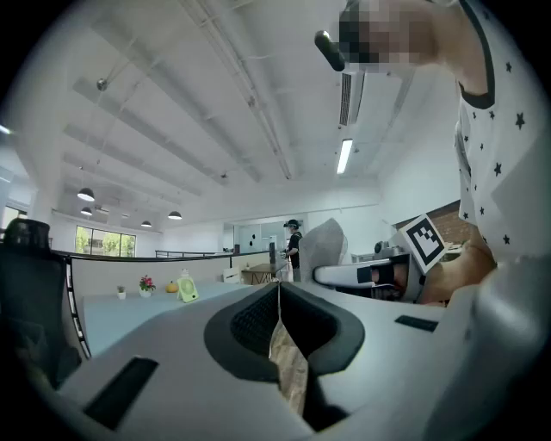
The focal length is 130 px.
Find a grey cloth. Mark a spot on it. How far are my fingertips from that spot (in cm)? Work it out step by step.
Where the fingertips would meet: pixel (284, 277), depth ~ 11.0 cm
Grey cloth: pixel (324, 247), depth ~ 17.9 cm
Ahead = object depth - fingertip depth = 17.9 - 11.0 = 6.9 cm
Right of the fingertips ~ 6.2 cm
Down from the fingertips ~ -1.0 cm
Distance = sqrt(ahead**2 + right**2 + down**2) = sqrt(6.9**2 + 6.2**2 + (-1.0)**2) = 9.3 cm
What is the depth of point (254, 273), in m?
2.093
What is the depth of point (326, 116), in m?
2.078
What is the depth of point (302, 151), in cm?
314.2
